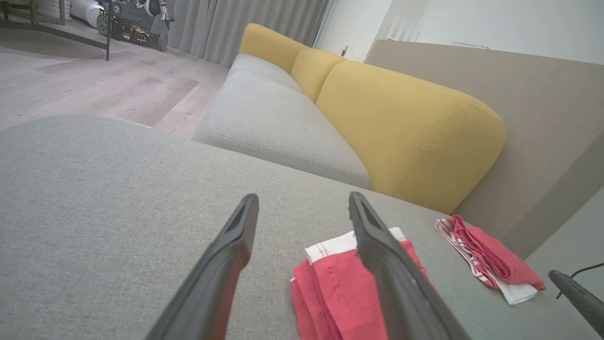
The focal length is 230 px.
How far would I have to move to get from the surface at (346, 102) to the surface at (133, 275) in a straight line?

116.7 cm

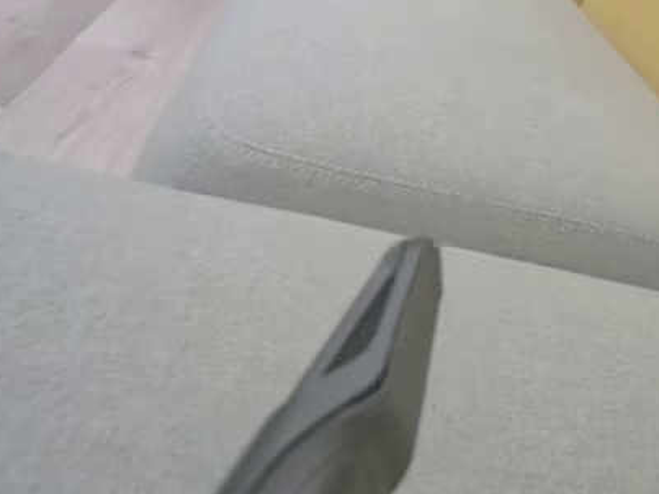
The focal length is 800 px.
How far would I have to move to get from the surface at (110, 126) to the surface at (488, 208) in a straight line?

81.7 cm

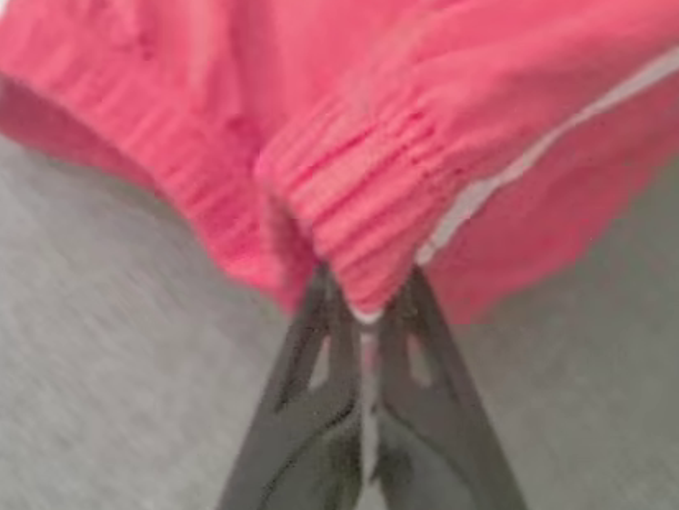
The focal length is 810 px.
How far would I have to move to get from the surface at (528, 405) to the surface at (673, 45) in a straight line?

10.5 cm

